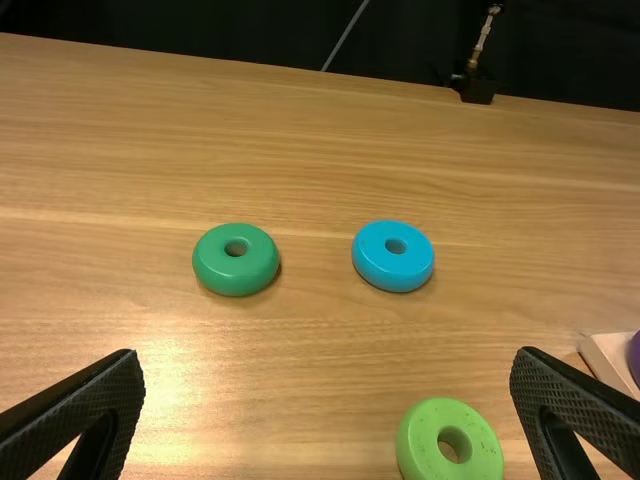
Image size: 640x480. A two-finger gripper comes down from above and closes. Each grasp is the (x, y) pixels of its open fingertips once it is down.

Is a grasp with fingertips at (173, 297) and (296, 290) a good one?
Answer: No

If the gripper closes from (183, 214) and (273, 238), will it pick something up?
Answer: No

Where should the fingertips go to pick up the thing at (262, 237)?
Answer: [[177, 266], [292, 263]]

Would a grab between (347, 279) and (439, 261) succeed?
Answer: Yes

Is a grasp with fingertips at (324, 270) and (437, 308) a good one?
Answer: No

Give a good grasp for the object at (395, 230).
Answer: [[339, 242], [443, 281]]

